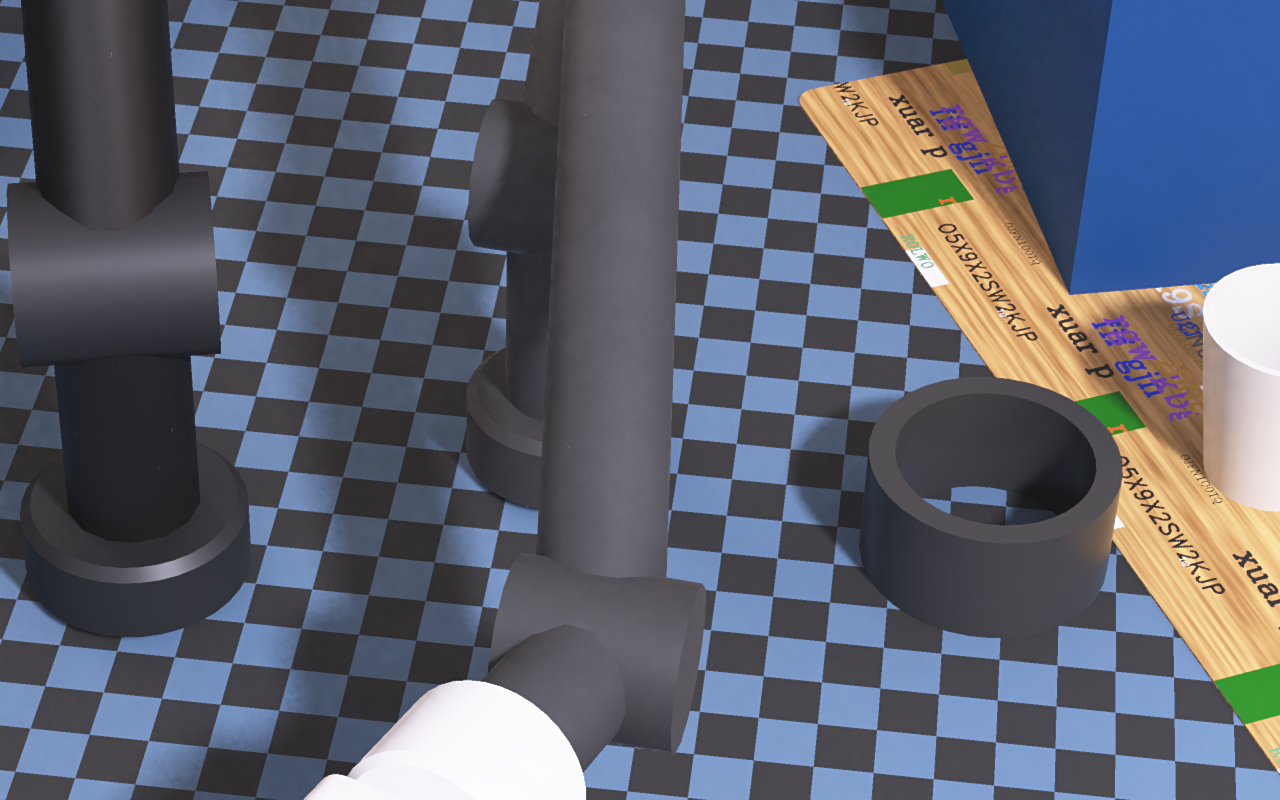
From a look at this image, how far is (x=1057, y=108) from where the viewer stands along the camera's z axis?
1421 mm

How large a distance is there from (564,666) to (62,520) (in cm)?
26.9

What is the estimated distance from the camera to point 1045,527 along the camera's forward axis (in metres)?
1.24

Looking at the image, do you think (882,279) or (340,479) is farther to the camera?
(882,279)

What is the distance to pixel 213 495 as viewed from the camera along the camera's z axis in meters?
1.26

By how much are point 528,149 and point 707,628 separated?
19.2 cm

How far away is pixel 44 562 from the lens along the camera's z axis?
123.8cm

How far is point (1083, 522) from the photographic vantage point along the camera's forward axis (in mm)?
1246

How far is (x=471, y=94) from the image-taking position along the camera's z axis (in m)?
1.53

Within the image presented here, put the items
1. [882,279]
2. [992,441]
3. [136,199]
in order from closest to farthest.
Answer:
[136,199] < [992,441] < [882,279]

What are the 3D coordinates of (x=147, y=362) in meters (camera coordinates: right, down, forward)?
(-0.173, -0.013, 1.189)

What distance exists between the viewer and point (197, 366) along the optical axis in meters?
1.37

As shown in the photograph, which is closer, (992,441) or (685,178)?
(992,441)

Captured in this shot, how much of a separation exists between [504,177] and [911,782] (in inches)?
10.36

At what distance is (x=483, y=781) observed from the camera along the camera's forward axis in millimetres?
996

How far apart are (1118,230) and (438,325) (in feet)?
0.94

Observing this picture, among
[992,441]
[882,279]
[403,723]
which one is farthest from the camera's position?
[882,279]

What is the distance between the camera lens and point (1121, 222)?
4.613ft

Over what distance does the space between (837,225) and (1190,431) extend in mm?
191

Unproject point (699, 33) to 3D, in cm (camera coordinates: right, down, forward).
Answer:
(2.8, -17.1, 157.1)

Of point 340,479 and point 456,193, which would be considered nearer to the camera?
point 340,479

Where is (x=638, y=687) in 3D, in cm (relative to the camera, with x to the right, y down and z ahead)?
(0.0, 9.1, 107.4)

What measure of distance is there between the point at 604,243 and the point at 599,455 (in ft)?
0.26
